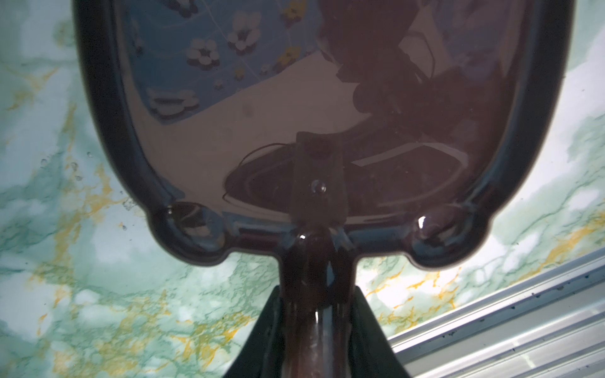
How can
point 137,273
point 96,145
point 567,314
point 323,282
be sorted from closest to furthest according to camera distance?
point 323,282, point 96,145, point 137,273, point 567,314

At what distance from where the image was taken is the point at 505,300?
169 mm

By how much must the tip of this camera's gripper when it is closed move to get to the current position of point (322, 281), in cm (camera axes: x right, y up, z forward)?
(0.3, 1.4, -1.5)

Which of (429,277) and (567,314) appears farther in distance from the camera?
(567,314)

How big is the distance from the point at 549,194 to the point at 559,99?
5.1cm

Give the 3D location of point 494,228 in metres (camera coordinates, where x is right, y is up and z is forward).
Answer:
(0.109, -0.031, 0.130)

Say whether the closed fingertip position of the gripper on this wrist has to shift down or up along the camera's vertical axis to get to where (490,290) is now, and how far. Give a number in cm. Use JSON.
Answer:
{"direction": "down", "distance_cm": 2.2}

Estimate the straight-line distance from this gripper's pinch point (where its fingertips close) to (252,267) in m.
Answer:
0.052

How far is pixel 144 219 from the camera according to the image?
0.384ft

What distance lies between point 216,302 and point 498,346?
20.9 centimetres

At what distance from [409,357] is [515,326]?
84 mm

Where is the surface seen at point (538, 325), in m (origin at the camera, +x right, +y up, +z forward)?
(0.167, -0.106, 0.159)

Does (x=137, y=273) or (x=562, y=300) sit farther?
(x=562, y=300)

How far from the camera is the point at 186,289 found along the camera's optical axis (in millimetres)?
131

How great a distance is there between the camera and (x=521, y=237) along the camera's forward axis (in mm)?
133

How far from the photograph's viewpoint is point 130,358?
0.143m

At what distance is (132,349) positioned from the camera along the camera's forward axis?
0.141 metres

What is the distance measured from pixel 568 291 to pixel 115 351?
1.083 ft

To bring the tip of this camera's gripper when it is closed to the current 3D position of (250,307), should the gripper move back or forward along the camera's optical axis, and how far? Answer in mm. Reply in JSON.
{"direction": "forward", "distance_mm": 43}

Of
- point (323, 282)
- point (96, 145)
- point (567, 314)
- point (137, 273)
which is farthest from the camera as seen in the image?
point (567, 314)

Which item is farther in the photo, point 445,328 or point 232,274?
point 445,328

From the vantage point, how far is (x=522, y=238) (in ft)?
0.437

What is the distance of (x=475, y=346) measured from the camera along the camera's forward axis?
0.165 m

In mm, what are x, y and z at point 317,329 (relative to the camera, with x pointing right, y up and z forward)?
(1, -46, 68)

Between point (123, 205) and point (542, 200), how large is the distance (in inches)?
9.44

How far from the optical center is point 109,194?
112mm

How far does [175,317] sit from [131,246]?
0.171 ft
